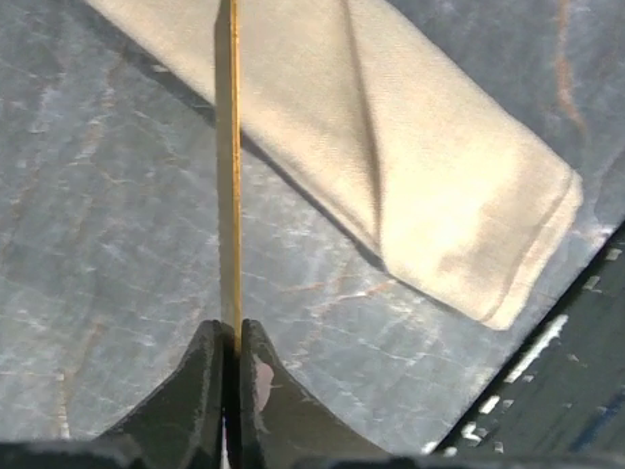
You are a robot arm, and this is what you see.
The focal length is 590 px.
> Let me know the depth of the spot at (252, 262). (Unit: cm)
26.9
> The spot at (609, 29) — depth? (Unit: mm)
318
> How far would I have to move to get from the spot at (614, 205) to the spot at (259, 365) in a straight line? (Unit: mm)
277
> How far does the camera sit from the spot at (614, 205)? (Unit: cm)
32.8
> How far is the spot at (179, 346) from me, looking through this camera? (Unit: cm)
26.1
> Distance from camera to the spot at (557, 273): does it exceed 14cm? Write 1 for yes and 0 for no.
1
